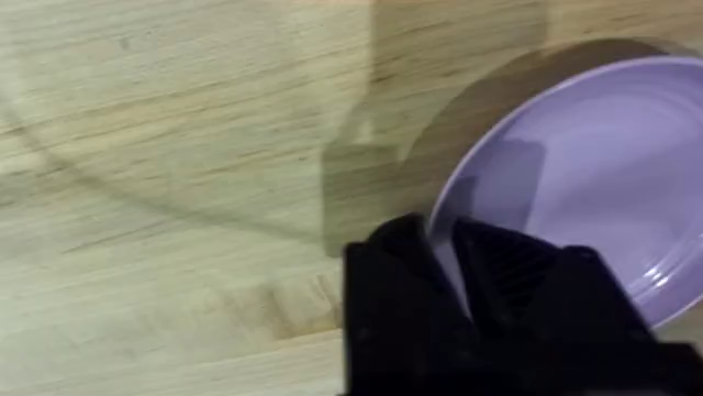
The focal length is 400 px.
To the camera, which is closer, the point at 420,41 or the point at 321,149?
the point at 420,41

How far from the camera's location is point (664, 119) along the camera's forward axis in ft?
0.626

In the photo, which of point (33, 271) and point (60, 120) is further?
point (33, 271)

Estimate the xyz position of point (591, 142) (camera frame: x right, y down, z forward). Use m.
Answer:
(0.119, -0.029, 0.195)

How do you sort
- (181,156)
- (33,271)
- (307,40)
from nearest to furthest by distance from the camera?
(307,40), (181,156), (33,271)

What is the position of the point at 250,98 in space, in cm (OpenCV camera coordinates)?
(-4.1, -4.4, 16.9)

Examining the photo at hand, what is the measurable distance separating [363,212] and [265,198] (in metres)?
0.049

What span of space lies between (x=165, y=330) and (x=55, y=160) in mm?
112

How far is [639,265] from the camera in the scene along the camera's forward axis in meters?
0.223

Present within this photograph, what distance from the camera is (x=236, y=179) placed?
0.615ft

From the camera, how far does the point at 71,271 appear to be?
20.7cm

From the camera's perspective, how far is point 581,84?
189 mm

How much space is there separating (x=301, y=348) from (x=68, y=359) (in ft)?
0.454

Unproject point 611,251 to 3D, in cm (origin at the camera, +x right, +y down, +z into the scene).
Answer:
(14.4, 2.7, 22.0)

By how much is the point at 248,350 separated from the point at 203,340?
28mm

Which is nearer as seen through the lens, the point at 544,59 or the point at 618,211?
the point at 544,59

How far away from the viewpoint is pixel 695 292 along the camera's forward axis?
217mm

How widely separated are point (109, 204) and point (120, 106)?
50 mm

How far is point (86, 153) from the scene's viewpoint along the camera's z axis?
6.90 inches

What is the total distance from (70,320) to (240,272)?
0.101 m

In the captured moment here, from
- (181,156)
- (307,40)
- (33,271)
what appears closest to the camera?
(307,40)

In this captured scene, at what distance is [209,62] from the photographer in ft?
0.526

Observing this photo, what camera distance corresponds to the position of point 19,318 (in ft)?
0.721
